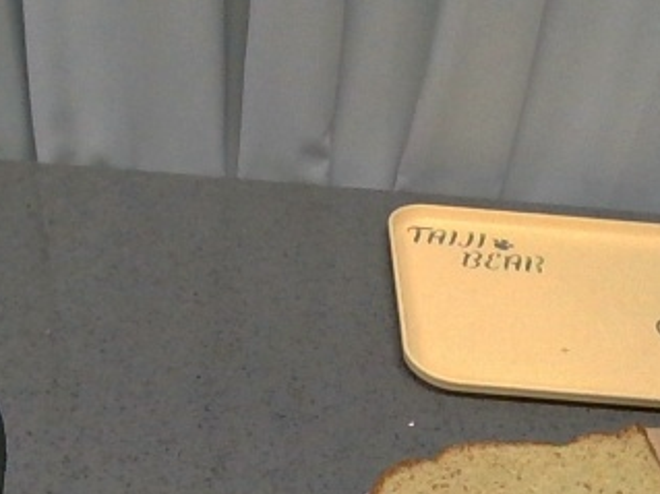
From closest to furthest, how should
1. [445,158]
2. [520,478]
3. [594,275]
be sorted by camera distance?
[520,478] → [594,275] → [445,158]

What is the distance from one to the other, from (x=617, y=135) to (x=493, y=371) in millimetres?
293

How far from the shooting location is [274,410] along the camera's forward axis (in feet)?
1.624

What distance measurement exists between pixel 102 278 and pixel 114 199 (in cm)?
12.2

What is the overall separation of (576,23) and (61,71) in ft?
1.400

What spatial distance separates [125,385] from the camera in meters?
0.499

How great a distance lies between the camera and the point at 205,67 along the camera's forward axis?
695 millimetres

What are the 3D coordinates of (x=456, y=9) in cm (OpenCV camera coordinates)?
(9.6, -18.3, 65.2)

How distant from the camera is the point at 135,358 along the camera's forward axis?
1.711 feet

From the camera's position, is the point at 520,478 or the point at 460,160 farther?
the point at 460,160

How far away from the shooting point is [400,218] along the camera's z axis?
0.700 meters

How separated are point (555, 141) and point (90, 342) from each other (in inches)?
17.11

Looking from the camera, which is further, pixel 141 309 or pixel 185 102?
pixel 185 102

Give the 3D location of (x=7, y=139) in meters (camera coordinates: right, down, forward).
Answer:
(-0.297, -0.099, 0.743)

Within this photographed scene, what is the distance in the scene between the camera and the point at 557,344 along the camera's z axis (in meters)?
0.580

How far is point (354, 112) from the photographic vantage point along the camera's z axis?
2.354 feet

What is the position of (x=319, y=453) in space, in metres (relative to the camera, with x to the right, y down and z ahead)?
(-0.006, 0.118, 0.466)

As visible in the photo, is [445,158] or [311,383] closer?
[311,383]

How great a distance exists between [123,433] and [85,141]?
13.89 inches

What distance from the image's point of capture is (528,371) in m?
0.550

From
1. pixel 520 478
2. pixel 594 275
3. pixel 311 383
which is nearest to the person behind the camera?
pixel 520 478

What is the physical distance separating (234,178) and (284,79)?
10.7cm

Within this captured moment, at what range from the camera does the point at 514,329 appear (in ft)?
1.931
